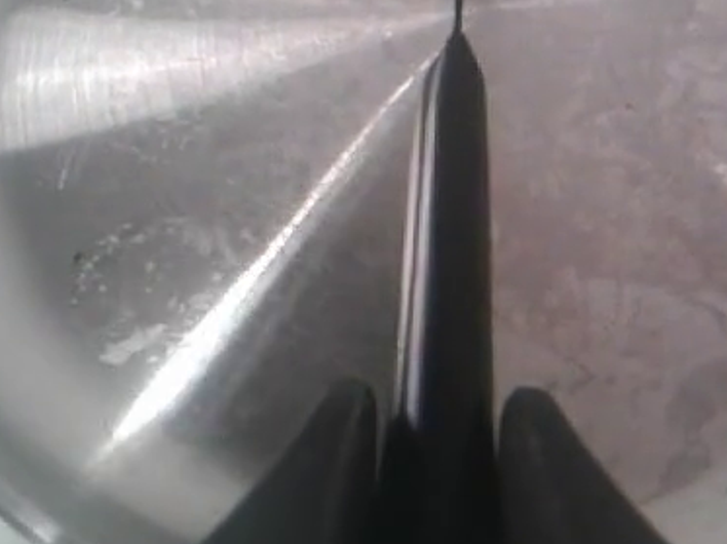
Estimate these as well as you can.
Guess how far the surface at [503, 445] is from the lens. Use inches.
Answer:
3.8 inches
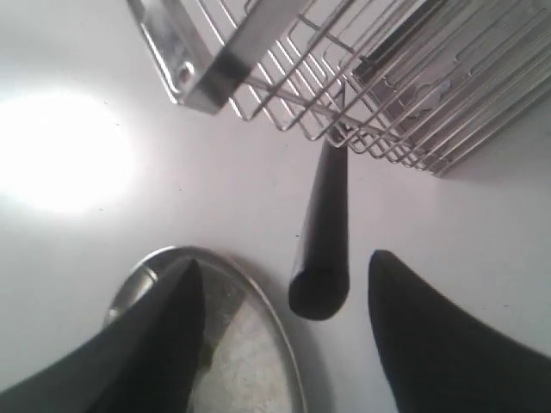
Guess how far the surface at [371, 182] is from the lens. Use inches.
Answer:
12.1 inches
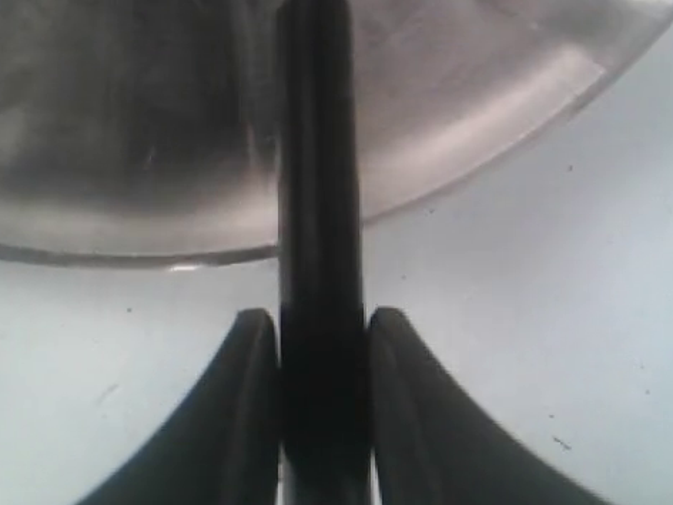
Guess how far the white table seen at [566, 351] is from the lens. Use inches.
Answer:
7.5 inches
